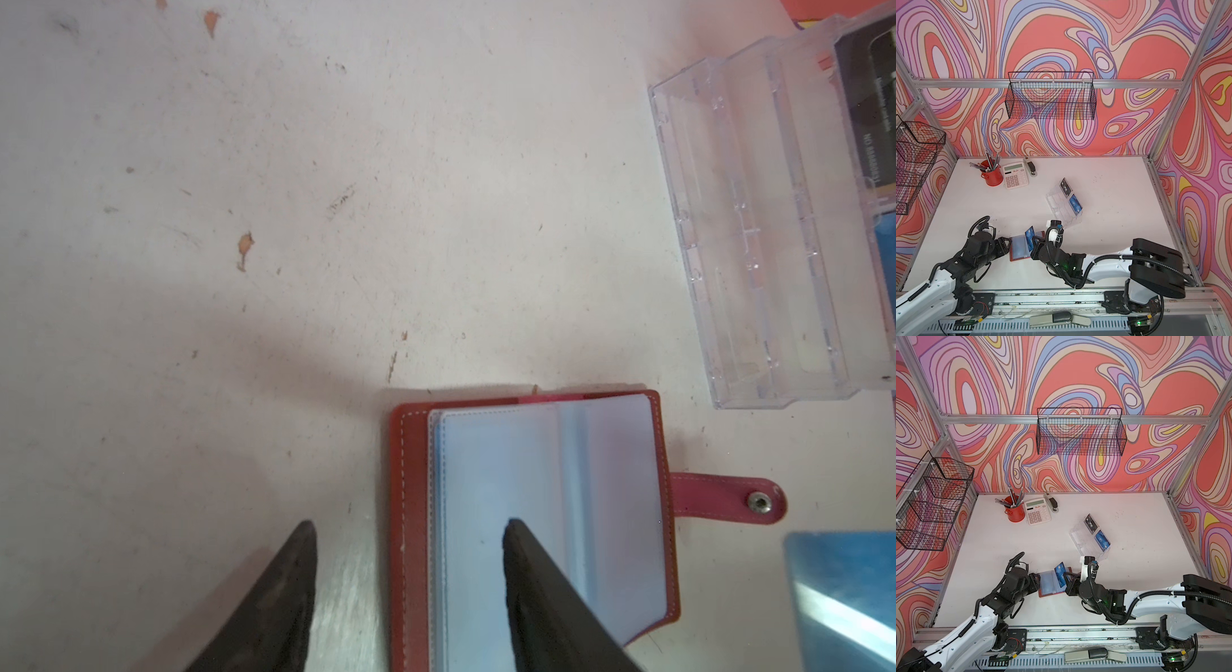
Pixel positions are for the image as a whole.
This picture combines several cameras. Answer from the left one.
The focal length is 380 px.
Input: From the tips of the fingers, how far forward along the approach axis is the red leather-like card holder at pixel [559, 464] (mm)? Digits only.
Output: 50
Input: In this wrist-cam shot, is the red leather-like card holder at pixel [559, 464] on the left or the right side of the fingers?
Output: right
